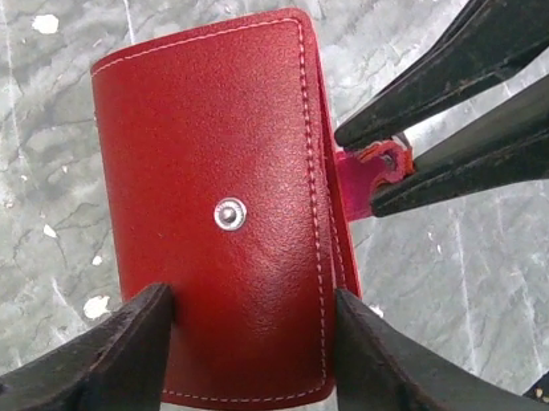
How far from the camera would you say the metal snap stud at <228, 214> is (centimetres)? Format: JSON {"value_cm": 13.3}
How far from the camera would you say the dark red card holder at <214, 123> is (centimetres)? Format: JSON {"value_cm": 13.3}
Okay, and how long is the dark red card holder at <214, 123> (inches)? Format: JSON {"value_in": 3.9}
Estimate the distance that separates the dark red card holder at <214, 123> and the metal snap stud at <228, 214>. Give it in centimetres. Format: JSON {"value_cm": 2.3}
